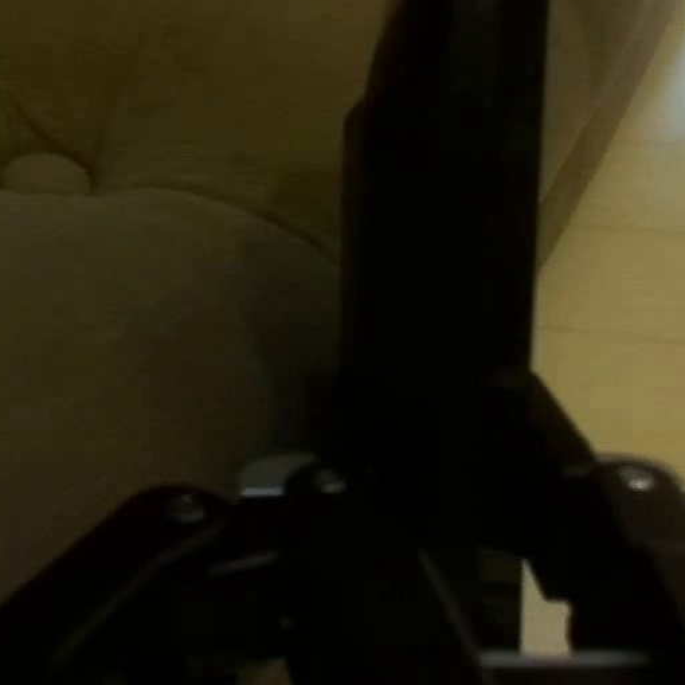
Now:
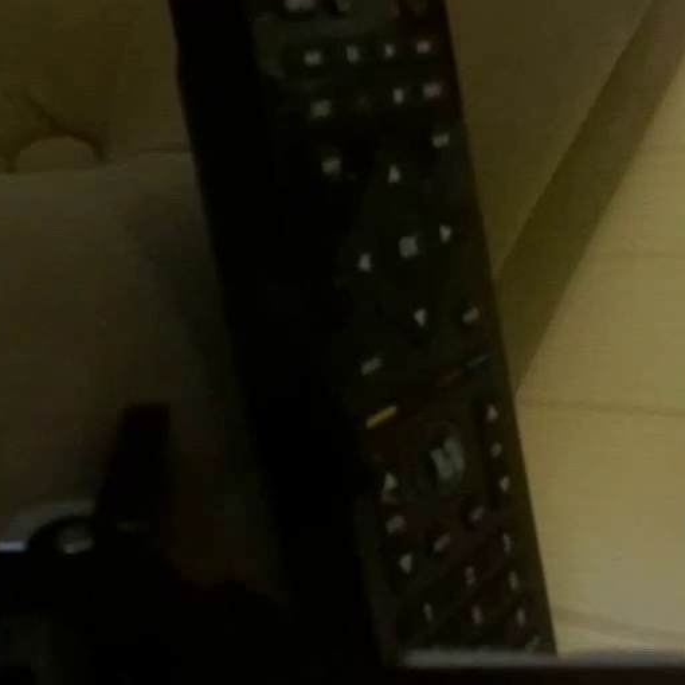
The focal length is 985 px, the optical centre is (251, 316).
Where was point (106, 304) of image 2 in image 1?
[124, 346]
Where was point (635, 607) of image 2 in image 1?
hidden
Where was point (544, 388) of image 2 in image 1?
hidden
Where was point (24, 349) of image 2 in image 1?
[42, 387]
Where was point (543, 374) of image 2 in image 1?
hidden
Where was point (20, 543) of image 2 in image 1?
on the gripper
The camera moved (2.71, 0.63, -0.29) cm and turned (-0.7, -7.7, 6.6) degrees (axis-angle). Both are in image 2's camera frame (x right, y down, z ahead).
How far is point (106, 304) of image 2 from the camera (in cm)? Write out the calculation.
Same point in image 1: (124, 346)
Lens distortion: small
Corrected for the turn = (124, 346) rotated by (0.7, 7.7, -6.6) degrees = (260, 340)
Disparity in x = 260 - 106 = 154 px
Pixels from centre = 260 - 251 = 9 px
Depth = (focal length * move right - pixels from centre * move ahead) / disparity = (985 * 2.71 - 9 * (-0.29)) / 154 = (2669.35 - (-2.61)) / 154 = 2671.96 / 154 = 17.4 cm
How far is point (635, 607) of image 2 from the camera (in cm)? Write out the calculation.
Same point in image 1: hidden, so can't triangulate
Depth ≈ 28.2 cm
